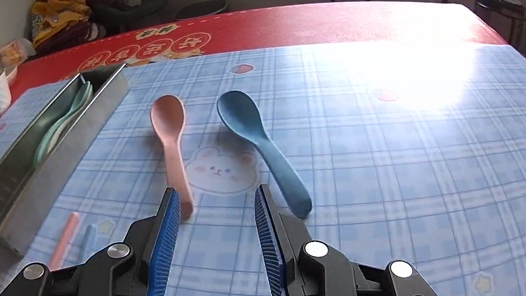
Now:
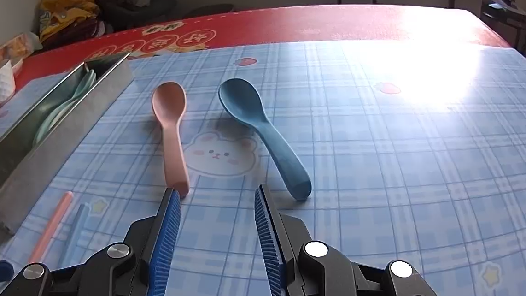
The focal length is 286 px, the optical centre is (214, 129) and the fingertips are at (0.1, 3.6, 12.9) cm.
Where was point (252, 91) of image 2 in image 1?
[250, 104]
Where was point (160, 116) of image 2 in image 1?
[159, 131]
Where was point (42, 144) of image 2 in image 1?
[45, 164]
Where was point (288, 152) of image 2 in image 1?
[287, 169]
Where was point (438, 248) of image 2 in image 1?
[433, 260]
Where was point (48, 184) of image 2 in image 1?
[53, 204]
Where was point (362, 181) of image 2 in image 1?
[360, 195]
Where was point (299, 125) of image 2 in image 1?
[298, 137]
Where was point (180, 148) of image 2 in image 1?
[181, 165]
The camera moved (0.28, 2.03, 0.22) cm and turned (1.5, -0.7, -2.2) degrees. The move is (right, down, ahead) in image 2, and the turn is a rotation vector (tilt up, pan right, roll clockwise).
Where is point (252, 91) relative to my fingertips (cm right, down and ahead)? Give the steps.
Same point in image 1: (250, 104)
Lens distortion: small
Corrected for the turn = (250, 104) rotated by (-1.5, 0.7, 2.2) degrees = (254, 113)
Disparity in y = 113 − 91 = 22 px
Pixels from centre = 113 − 129 = -16 px
Depth = (focal length × move down − pixels from centre × move ahead) ÷ disparity = (286 × 2.03 − (-16) × 0.22) ÷ 22 = (580.58 − (-3.52)) ÷ 22 = 584.1 ÷ 22 = 26.6 cm
Right of the camera = (x − centre x) × depth ÷ focal length = (252 − 214) × 26.6 ÷ 286 = 3.5 cm
Down from the camera = (y − centre y) × depth ÷ focal length = (91 − 129) × 26.6 ÷ 286 = -3.5 cm
Offset = (right, down, depth) − fingertips = (3.5, -3.5, 26.6) − (0.1, 3.6, 12.9) = (3.4, -7.1, 13.7) cm
Between the fingers? no
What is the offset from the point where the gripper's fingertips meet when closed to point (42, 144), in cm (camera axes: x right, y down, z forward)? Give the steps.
Same point in image 1: (45, 164)
Lens distortion: too large to triangulate
Depth by eye ≈ 23.5 cm
Right of the camera ≈ -16.3 cm
Down from the camera ≈ 1.4 cm
Offset = (right, down, depth) − fingertips = (-16.3, 1.4, 23.5) − (0.1, 3.6, 12.9) = (-16.4, -2.2, 10.6) cm
Between the fingers? no
